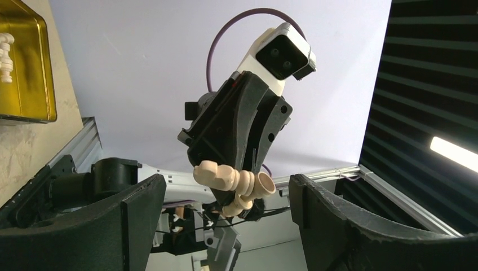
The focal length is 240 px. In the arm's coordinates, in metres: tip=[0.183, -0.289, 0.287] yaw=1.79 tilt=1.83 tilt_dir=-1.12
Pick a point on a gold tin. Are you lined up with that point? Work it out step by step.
Gold tin: at (27, 95)
Spot straight below the gripper: (229, 178)
Error right in the image ≈ -0.327 m
Error up in the image ≈ 0.060 m
Image right, in the arm's axes = (cos(yaw), sin(yaw)) = (cos(1.79), sin(1.79)) = (-0.217, 0.976)
Image up, in the arm's axes = (-sin(yaw), cos(yaw)) = (-0.976, -0.217)
Move = error right × image right + error up × image up = -0.327 × (-0.217, 0.976) + 0.060 × (-0.976, -0.217) = (0.012, -0.332) m
New position = tip + move = (0.183, -0.289) + (0.012, -0.332) = (0.195, -0.621) m
Distance to move = √(0.012² + (-0.332)²) = 0.332 m
Lined up (within 0.02 m)? 0.332 ≥ 0.02, so no
